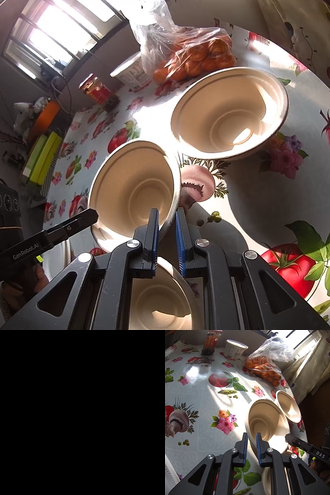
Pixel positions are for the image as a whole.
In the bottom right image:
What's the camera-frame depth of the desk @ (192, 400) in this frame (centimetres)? roughly 14.6 centimetres
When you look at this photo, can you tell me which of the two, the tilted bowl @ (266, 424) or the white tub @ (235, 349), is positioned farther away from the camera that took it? the white tub
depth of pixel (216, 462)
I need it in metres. roughly 0.060 metres
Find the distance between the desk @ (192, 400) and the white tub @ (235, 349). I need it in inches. roughly 11.8 inches
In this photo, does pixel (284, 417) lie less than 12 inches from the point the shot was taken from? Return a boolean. true
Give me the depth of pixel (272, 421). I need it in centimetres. roughly 20.4 centimetres
